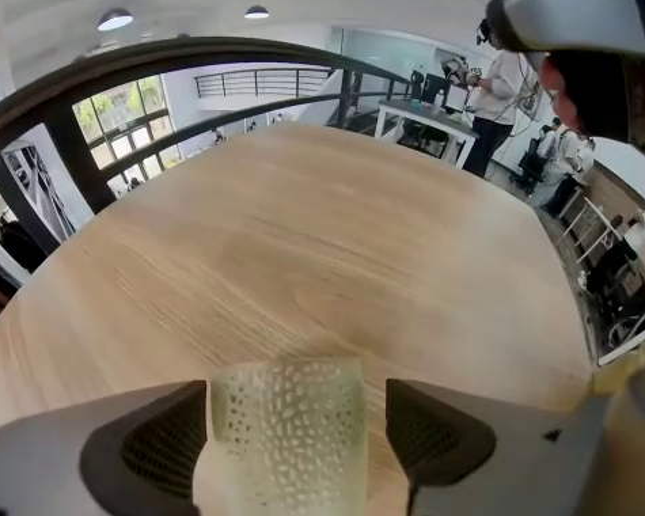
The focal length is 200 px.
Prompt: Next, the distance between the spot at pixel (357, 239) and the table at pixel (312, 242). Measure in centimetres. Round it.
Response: About 5 cm apart.

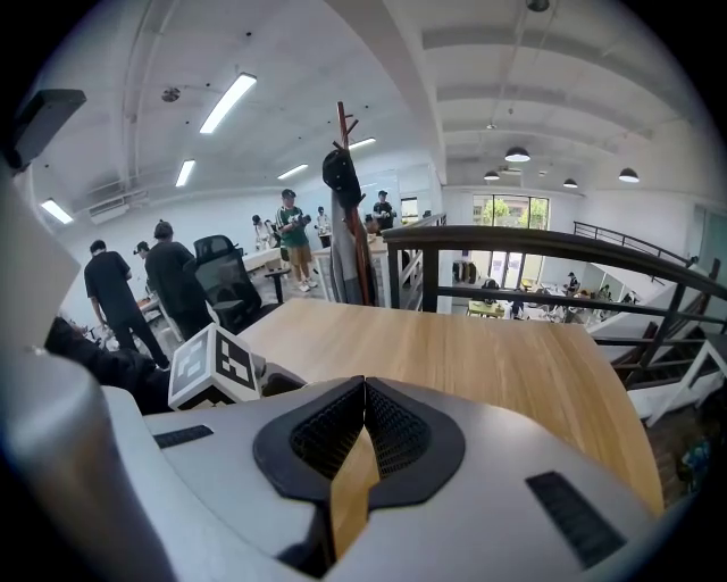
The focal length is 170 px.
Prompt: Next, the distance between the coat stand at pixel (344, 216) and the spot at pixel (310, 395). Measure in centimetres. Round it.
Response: About 91 cm apart.

